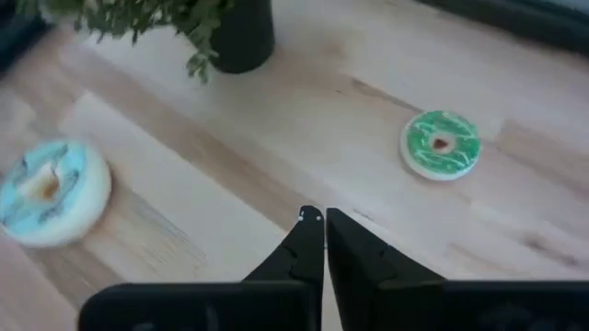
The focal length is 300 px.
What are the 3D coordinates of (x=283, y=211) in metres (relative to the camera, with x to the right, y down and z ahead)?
(-0.008, 0.031, 0.214)

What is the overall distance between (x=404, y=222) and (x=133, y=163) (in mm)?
216

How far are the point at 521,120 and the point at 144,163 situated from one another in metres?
0.29

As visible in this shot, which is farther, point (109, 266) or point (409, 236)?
point (109, 266)

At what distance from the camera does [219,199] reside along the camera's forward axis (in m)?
0.22

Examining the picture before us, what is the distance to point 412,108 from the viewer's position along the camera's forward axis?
226 millimetres

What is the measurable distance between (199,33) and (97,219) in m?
0.17

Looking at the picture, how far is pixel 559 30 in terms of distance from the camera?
0.21 metres

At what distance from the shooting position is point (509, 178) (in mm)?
198

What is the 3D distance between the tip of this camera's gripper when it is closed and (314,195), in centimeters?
10.5

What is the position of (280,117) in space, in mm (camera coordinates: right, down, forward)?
(-12, -41, 241)

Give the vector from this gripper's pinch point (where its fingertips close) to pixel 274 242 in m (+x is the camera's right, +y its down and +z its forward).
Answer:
(-0.025, 0.033, 0.098)

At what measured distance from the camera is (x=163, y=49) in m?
0.29

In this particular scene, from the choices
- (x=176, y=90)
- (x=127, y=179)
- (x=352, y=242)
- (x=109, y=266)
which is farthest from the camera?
(x=176, y=90)

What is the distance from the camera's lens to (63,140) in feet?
0.88

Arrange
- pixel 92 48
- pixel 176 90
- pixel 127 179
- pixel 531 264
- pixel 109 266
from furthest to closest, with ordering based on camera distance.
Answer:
pixel 92 48
pixel 176 90
pixel 127 179
pixel 109 266
pixel 531 264

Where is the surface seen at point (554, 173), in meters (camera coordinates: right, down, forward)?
(0.171, 0.004, 0.195)

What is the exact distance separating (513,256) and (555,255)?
0.02 m

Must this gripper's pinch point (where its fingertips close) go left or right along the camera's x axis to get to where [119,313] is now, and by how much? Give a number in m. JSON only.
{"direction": "left", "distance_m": 0.032}

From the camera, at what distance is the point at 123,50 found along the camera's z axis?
0.970 feet

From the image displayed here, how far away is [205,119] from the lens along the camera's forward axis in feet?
0.83

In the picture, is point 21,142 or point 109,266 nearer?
point 109,266

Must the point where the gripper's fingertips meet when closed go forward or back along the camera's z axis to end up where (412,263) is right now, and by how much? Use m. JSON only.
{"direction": "back", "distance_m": 0.044}

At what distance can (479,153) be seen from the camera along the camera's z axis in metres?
0.20

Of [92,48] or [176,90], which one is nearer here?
[176,90]

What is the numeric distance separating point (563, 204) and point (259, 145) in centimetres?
20.7

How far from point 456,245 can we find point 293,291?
0.617 feet
